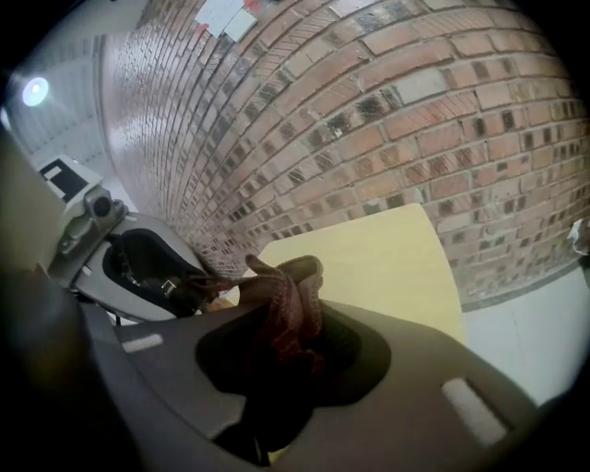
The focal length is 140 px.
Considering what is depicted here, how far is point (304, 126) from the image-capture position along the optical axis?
30.4cm

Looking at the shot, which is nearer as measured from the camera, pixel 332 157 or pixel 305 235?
pixel 332 157

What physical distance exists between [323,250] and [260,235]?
1.292ft

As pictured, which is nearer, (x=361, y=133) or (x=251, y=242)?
(x=361, y=133)

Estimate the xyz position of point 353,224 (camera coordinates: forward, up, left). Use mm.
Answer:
(392, 16, -170)

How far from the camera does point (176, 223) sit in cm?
130.6

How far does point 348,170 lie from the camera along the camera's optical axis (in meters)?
0.332

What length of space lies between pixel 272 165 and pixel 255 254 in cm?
58.1

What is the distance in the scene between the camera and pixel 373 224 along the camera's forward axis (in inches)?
13.27

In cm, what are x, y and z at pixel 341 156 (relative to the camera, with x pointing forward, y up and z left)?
(31.7, 18.5, -11.5)

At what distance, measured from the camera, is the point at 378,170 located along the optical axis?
29.8cm

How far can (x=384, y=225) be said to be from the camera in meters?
0.308

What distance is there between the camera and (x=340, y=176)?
35.1 centimetres

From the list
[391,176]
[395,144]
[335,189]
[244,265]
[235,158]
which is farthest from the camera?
[244,265]

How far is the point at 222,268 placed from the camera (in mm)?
1442

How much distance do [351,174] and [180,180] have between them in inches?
38.40

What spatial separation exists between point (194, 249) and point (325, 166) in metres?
1.922

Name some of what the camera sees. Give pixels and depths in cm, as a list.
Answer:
- bunched reddish-brown cloth (292, 294): 8.1 cm
- pale table (387, 259): 23.2 cm
